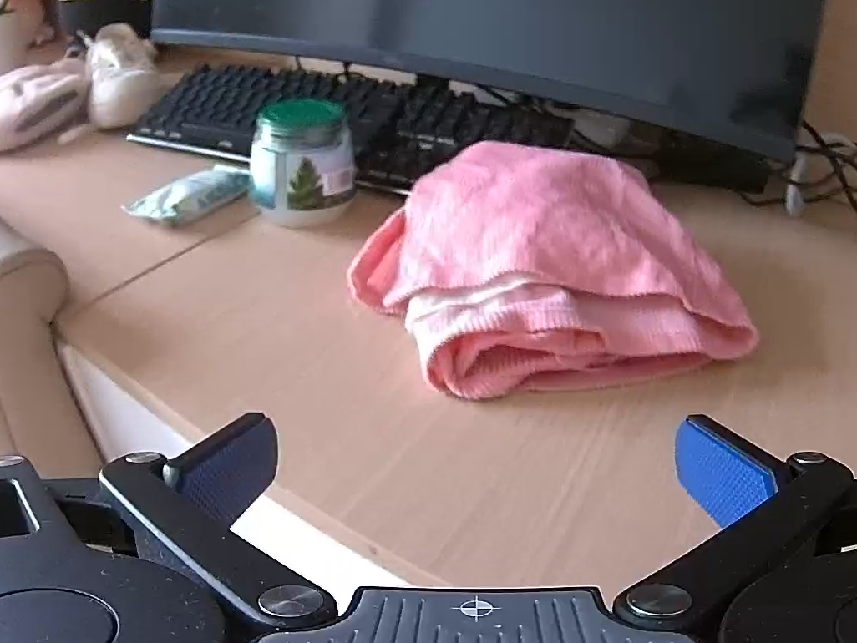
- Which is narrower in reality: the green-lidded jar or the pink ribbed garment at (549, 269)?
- The green-lidded jar
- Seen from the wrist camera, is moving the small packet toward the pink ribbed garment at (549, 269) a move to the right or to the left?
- Right
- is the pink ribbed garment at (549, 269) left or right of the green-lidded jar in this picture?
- Right
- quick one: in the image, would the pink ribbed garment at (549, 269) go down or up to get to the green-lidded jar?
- Up
